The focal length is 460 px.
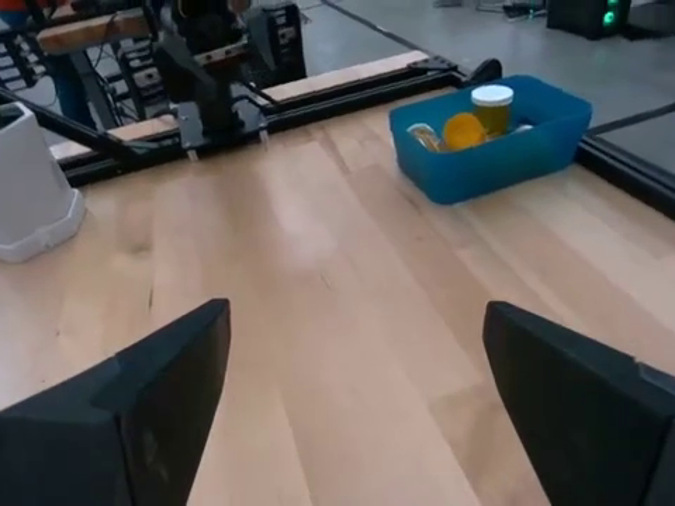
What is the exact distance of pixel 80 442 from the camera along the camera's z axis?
0.176 feet

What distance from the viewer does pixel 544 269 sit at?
1.353ft

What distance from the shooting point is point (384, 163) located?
1.947 ft

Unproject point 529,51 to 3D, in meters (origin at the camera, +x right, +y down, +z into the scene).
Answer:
(1.203, -1.268, 2.906)

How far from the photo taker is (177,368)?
80 millimetres

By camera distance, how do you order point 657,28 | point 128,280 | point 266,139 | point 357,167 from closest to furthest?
1. point 128,280
2. point 357,167
3. point 266,139
4. point 657,28

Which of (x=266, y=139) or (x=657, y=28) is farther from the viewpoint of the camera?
(x=657, y=28)

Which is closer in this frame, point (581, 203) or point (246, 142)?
point (581, 203)

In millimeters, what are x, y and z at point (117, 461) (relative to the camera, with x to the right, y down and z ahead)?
(-31, 29, 61)

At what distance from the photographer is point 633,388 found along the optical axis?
6.8 cm

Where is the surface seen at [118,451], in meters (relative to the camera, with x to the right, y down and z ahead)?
(-0.031, 0.028, 0.062)

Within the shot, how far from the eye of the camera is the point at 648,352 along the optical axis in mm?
334

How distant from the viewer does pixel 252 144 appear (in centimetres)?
68.8

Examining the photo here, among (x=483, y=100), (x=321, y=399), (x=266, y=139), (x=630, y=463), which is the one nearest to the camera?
(x=630, y=463)

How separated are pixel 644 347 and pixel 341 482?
238 mm

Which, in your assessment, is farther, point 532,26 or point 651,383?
point 532,26

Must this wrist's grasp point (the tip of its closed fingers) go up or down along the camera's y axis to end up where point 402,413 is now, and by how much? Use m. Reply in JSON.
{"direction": "down", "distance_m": 0.092}

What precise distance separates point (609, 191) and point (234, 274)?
1.313 ft

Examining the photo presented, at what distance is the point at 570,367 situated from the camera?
0.258ft

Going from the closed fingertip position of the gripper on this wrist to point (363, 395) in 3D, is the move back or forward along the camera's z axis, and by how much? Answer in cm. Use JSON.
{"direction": "forward", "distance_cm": 22.0}

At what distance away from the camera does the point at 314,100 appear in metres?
0.747

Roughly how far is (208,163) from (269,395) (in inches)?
16.48

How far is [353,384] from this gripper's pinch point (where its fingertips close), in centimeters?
24.2

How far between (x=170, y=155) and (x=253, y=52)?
26.9 cm

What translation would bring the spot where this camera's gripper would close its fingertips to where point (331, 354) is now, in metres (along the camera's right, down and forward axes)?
(-0.010, 0.062, 0.253)

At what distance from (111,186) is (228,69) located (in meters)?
0.282

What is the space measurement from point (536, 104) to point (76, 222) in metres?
0.580
